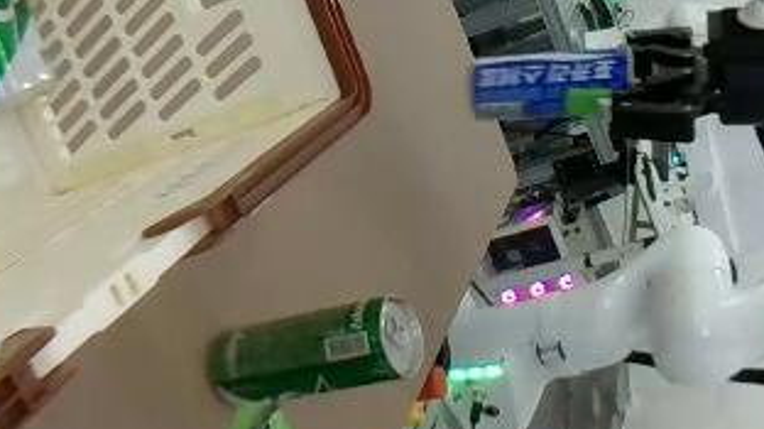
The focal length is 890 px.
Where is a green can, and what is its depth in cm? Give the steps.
Location: (363, 344)
Opposite edges: (307, 315), (323, 389)
Span in the image = √((323 − 307)² + (389 − 315)²) = 76 px
Real span ≈ 4.7 cm
Depth = focal length × real span / span in the image = 890 × 4.7 / 76 = 55.0 cm
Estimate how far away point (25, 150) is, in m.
0.44
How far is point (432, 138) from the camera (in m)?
1.01
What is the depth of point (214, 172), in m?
0.33
